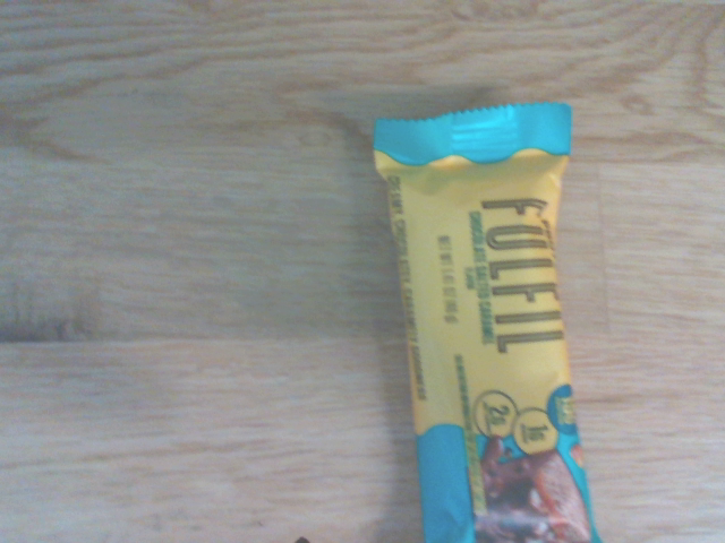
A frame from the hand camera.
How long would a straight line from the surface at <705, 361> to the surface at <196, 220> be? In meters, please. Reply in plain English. About 0.154 metres.
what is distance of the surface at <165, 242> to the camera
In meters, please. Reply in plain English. 0.196 metres, roughly.
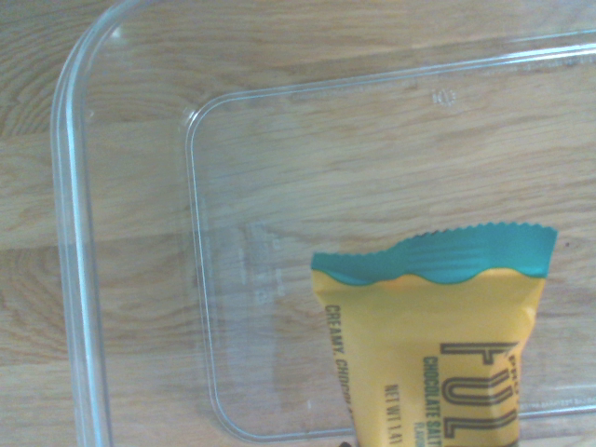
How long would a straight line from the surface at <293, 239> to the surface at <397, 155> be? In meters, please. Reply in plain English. About 0.058 metres.
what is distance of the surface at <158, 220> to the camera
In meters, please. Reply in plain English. 0.254 metres, roughly.
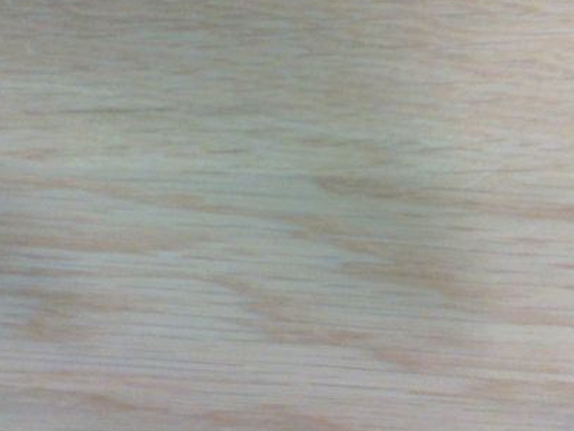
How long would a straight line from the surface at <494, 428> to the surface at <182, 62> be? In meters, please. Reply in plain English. About 0.113 metres.
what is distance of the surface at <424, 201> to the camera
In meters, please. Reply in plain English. 0.206 metres, roughly.
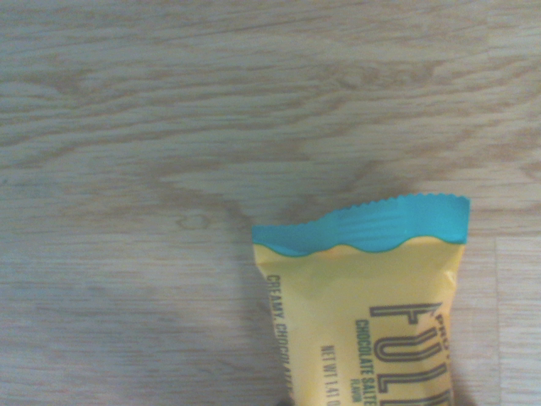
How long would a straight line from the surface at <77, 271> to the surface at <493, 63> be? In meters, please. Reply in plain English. About 0.130 metres.
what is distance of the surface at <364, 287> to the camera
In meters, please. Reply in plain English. 0.128 metres, roughly.
